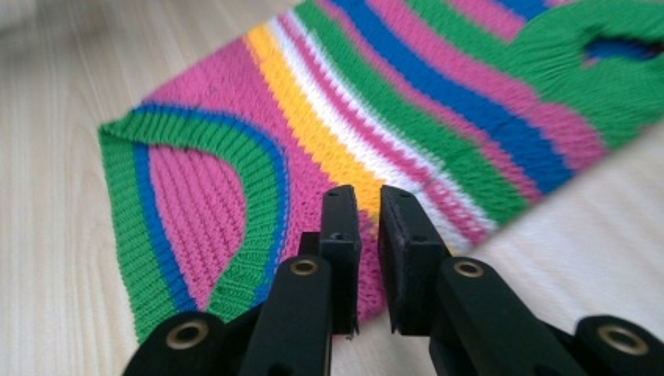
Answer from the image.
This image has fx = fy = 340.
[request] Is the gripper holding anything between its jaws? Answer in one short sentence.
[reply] No, there is nothing held between the gripper's jaws.
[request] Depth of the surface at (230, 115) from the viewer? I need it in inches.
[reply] 6.6
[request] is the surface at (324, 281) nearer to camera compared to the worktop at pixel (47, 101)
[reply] Yes.
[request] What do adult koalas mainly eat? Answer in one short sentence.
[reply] Adult koalas mainly eat eucalyptus leaves.
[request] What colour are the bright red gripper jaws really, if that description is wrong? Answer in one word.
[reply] Black
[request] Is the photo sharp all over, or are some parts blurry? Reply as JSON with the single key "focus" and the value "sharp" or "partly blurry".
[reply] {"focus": "partly blurry"}
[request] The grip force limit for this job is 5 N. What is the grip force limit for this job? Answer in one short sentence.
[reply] The grip force limit is 5 N.
